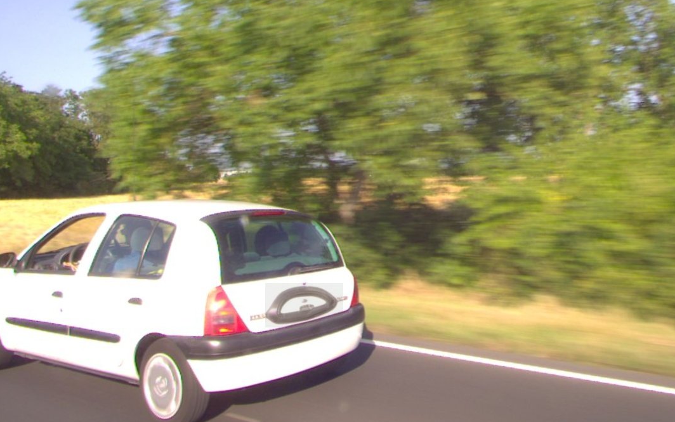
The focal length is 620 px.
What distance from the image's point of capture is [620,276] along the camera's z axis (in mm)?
7792

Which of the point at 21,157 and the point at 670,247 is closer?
the point at 670,247

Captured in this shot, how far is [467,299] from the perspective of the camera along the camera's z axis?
10.8 metres

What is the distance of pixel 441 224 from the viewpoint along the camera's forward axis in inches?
535

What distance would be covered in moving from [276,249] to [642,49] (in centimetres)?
2715

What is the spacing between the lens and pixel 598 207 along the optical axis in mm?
8937

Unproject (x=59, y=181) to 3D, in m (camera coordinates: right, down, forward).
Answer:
(-28.19, -3.00, 69.63)

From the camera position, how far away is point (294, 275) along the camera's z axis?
12.1ft

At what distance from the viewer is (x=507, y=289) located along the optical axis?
31.0 ft

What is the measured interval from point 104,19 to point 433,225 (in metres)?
7.62

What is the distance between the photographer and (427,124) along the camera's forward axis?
8.40 meters

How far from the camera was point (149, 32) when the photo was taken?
33.0ft

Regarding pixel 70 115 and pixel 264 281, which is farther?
pixel 70 115

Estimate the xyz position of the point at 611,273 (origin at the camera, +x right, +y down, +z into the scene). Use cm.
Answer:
(378, 84, 819)

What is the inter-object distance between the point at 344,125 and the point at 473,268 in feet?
14.5

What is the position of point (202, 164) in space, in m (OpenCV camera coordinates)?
(-2.91, -1.02, 14.39)

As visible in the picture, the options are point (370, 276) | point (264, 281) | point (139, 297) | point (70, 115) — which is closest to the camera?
point (264, 281)

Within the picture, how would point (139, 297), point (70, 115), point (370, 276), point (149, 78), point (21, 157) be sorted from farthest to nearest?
point (70, 115)
point (21, 157)
point (149, 78)
point (139, 297)
point (370, 276)

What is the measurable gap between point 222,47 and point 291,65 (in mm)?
1202

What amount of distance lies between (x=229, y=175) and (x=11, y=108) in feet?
163

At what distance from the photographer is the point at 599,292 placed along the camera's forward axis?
7.96m

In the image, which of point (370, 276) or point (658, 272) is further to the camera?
point (658, 272)

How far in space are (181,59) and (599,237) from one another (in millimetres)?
7410
